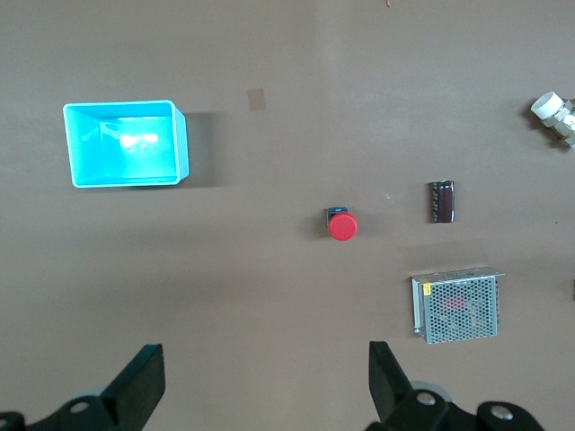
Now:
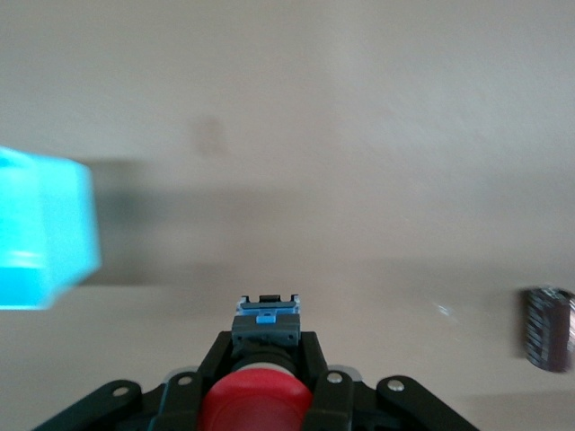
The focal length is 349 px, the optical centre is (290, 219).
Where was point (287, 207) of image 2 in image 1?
[301, 138]
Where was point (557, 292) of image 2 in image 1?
[446, 181]
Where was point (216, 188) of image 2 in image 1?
[262, 127]
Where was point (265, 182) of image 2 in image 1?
[289, 124]
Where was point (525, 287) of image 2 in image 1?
[431, 182]
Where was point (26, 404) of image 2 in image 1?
[144, 262]
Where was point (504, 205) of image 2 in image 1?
[417, 135]
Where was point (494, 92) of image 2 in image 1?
[409, 75]
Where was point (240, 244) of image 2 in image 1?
[275, 159]
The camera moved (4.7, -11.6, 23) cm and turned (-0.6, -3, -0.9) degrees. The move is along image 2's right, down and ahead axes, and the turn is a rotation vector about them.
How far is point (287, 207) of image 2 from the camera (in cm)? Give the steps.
Same point in image 1: (301, 138)
Lens distortion: small
Without the rotation = (301, 138) rotated by (0.6, 3, 0.9) degrees = (321, 134)
Shift in y = 134 - 207 = -73 px
Pixels from centre = 134 - 219 = -85 px
Depth = (focal length * move down - pixels from centre * move ahead) / shift = (349 * (-11.6) - (-85) * 23) / (-73) = (-4048.4 - (-1955)) / (-73) = -2093.4 / (-73) = 28.7 cm
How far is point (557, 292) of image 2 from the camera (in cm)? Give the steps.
Same point in image 1: (446, 181)
Lens distortion: small
Without the rotation = (446, 181) rotated by (0.6, 3, 0.9) degrees = (469, 179)
Shift in y = 179 - 292 = -113 px
Pixels from centre = 179 - 219 = -40 px
Depth = (focal length * move down - pixels from centre * move ahead) / shift = (349 * (-11.6) - (-40) * 23) / (-113) = (-4048.4 - (-920)) / (-113) = -3128.4 / (-113) = 27.7 cm
